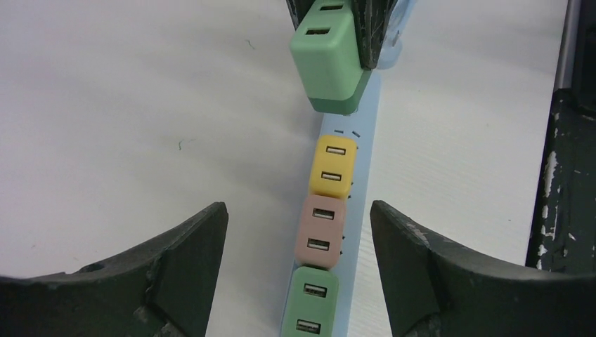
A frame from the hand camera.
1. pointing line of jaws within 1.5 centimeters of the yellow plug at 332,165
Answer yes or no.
no
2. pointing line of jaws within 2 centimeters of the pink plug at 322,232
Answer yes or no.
no
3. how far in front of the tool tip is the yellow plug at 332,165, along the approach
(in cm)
4.1 centimeters
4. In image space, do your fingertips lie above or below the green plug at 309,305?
above
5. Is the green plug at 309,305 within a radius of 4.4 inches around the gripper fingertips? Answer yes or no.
yes
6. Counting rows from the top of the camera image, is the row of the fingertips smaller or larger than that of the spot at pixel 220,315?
smaller
